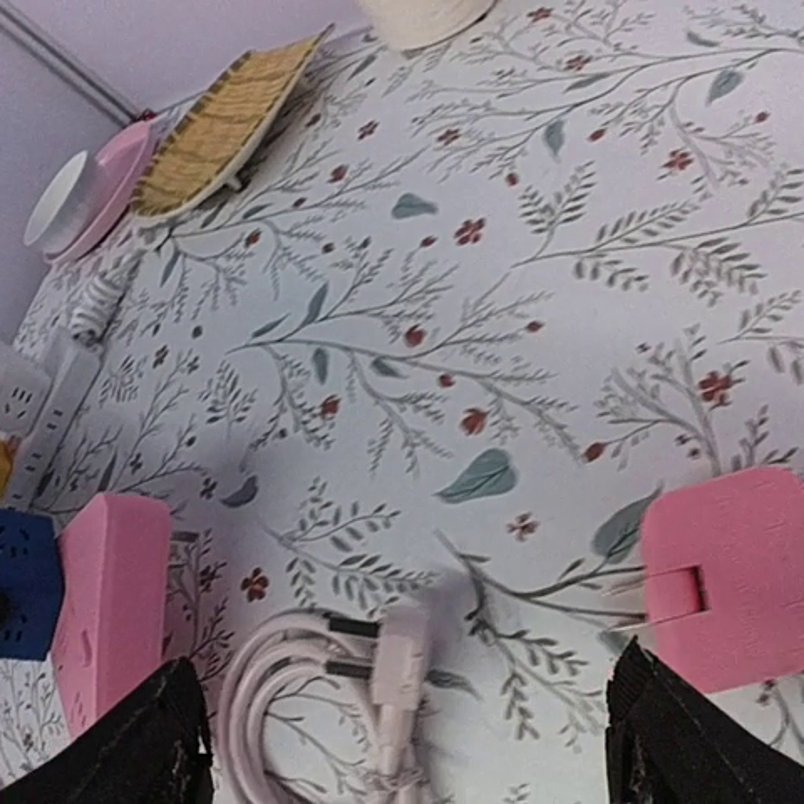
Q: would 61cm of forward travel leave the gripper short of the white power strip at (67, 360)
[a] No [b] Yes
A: [a] No
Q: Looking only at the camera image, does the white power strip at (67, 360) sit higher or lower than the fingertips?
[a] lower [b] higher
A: [b] higher
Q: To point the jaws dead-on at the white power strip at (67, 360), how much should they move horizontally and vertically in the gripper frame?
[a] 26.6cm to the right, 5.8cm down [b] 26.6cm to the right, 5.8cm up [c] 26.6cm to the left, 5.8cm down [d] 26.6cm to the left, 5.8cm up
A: [c] 26.6cm to the left, 5.8cm down
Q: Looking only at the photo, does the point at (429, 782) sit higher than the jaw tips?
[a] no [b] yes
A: [a] no
